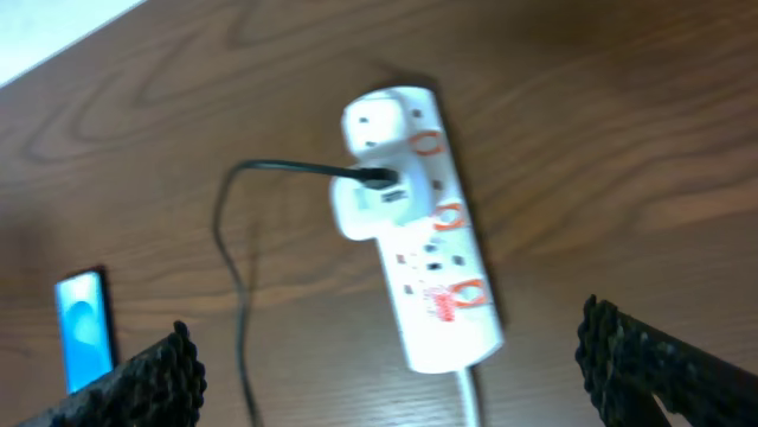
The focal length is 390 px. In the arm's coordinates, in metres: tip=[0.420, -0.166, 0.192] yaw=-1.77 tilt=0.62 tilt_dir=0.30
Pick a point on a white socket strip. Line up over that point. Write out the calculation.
White socket strip: pixel (443, 304)
Where the gripper would land: (461, 289)
Error right in the picture ≈ -0.012 m
Error up in the picture ≈ -0.011 m
Picture right, in the arm's axes = (cos(yaw), sin(yaw)) = (cos(-1.77), sin(-1.77)) = (-0.198, -0.980)
Picture up, in the arm's axes = (-sin(yaw), cos(yaw)) = (0.980, -0.198)
Move = error right × picture right + error up × picture up = -0.012 × (-0.198, -0.980) + (-0.011) × (0.980, -0.198) = (-0.008, 0.014) m
Target = tip + move = (0.420, -0.166) + (-0.008, 0.014) = (0.412, -0.152) m
Distance to move = √((-0.008)² + 0.014²) = 0.016 m
Lined up before the move (within 0.02 m)? 0.016 < 0.02, so yes
